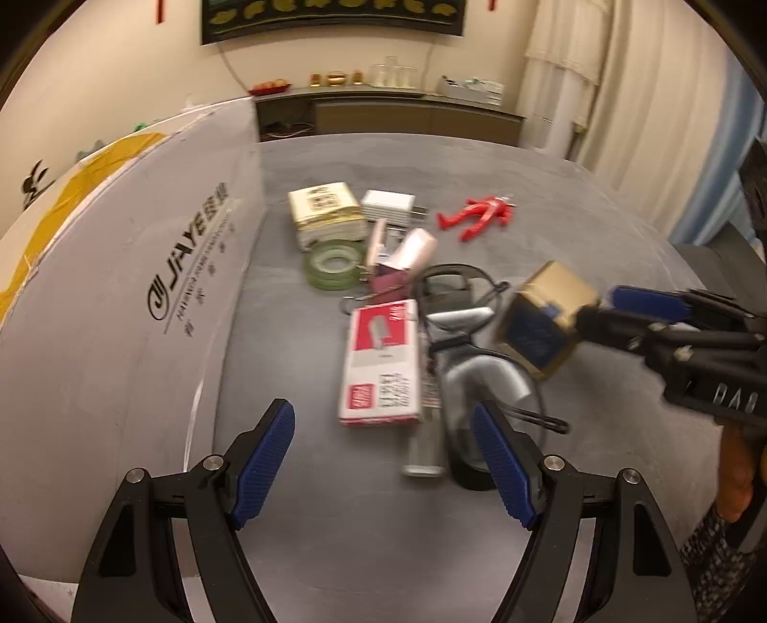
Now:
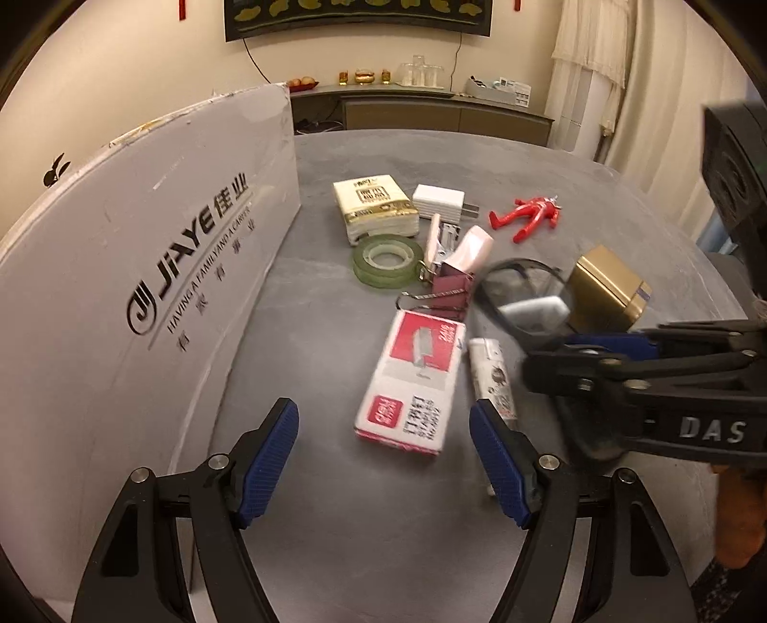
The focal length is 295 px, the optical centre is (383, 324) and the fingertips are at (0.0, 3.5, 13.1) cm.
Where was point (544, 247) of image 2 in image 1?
[493, 244]
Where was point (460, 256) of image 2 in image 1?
[399, 257]
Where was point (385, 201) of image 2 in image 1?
[335, 208]
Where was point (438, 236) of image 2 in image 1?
[381, 240]
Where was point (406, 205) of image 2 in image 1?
[354, 211]
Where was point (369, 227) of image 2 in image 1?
[319, 233]
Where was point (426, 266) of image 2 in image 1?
[366, 269]
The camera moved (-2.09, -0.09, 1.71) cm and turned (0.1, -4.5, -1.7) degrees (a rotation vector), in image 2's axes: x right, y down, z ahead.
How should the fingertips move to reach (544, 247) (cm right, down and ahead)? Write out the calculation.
In image 1: (493, 244)
Lens distortion: too large to triangulate
Depth ≈ 23.4 cm
Right of the camera ≈ 14.7 cm
Down from the camera ≈ -7.0 cm
Offset = (right, down, depth) − fingertips = (14.7, -7.0, 23.4) − (0.0, 3.5, 13.1) = (14.7, -10.5, 10.3) cm
Is that point where the fingertips would close? no
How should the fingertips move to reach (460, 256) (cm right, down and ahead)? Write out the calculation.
In image 1: (399, 257)
Lens distortion: too large to triangulate
Depth ≈ 18.2 cm
Right of the camera ≈ 5.0 cm
Down from the camera ≈ -4.4 cm
Offset = (right, down, depth) − fingertips = (5.0, -4.4, 18.2) − (0.0, 3.5, 13.1) = (5.0, -7.9, 5.1) cm
Is that point where the fingertips would close? no
